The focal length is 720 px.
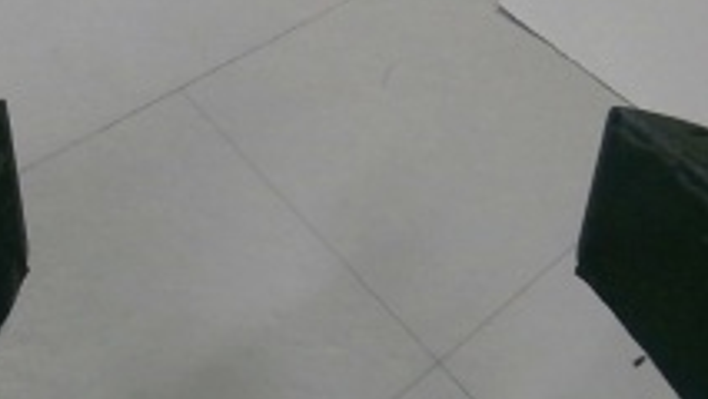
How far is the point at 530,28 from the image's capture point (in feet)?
0.709

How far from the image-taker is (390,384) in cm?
14.7

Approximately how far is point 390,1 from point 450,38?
21 millimetres

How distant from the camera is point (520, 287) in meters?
0.166

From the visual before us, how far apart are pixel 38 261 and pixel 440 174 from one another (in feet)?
0.315

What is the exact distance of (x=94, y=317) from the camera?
0.143m

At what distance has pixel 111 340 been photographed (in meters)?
0.141

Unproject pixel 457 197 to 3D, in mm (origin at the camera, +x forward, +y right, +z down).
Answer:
(177, 24, 0)

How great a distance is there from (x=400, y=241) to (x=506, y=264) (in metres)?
0.024

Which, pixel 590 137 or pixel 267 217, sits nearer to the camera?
pixel 267 217

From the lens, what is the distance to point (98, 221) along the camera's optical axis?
0.156 m

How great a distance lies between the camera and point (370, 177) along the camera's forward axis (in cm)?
17.6

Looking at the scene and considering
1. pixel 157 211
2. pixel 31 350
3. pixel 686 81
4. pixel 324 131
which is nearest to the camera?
pixel 31 350

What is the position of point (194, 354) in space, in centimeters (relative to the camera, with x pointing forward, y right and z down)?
(14.3, -3.2, 3.1)

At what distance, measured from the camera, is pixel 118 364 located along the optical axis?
0.138m

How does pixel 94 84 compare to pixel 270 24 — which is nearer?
pixel 94 84

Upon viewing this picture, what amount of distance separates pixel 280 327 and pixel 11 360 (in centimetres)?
5.4

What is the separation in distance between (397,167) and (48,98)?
88mm

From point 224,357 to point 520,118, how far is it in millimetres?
101

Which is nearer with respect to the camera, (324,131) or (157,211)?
(157,211)

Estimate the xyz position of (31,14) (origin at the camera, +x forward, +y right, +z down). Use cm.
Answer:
(18.6, -8.7, -5.0)

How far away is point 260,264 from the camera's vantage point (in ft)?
0.516

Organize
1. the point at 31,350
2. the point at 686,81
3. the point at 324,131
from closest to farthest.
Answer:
the point at 31,350 → the point at 324,131 → the point at 686,81
